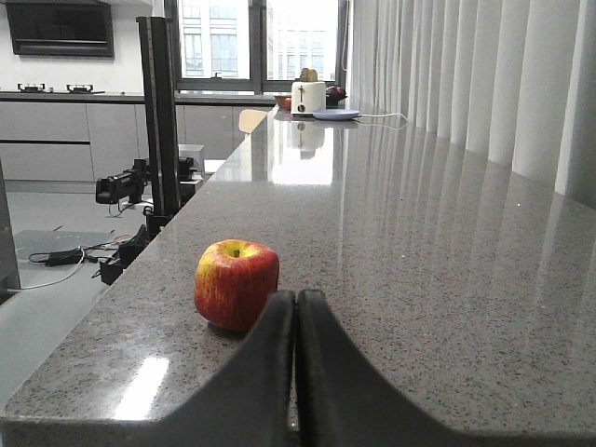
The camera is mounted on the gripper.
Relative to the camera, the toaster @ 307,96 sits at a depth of 220 cm.
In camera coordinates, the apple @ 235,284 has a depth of 35 cm.
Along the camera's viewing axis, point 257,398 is 7 cm out.
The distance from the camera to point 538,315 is 42 cm.
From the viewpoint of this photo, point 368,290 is 46 cm away.
